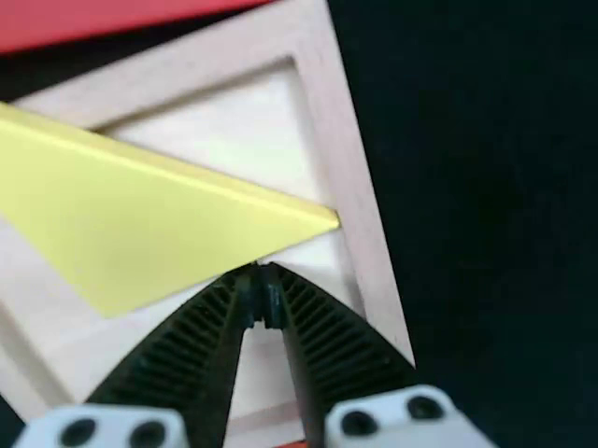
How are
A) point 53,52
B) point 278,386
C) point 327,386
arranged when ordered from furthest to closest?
point 278,386, point 53,52, point 327,386

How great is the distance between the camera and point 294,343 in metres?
0.099

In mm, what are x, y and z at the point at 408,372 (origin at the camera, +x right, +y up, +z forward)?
(24, -32, 87)

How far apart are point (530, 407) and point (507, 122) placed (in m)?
0.119

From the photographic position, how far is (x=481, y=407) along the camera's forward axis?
0.553 ft

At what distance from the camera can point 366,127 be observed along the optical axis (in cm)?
12.1

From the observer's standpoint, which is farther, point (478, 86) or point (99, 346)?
point (99, 346)

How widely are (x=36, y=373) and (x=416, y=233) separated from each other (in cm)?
13.1

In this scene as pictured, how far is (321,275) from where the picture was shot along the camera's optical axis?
0.139 metres

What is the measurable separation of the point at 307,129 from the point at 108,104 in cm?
5.2

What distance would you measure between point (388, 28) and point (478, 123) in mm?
39

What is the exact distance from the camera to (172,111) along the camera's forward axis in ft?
0.372

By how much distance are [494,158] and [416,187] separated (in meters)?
0.025

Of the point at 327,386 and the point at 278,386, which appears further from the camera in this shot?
the point at 278,386

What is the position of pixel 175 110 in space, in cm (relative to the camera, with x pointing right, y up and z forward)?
(-3.1, 2.8, 11.3)

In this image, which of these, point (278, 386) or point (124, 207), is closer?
point (124, 207)

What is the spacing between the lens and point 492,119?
0.124 m

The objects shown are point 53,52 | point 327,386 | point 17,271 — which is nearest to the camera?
point 327,386

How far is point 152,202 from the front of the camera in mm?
117

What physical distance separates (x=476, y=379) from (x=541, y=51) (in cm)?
11.6

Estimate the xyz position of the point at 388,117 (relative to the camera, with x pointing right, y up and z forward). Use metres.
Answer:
(0.027, 0.028, 0.120)

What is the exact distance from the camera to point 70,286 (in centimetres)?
13.0

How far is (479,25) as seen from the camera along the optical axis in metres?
0.113
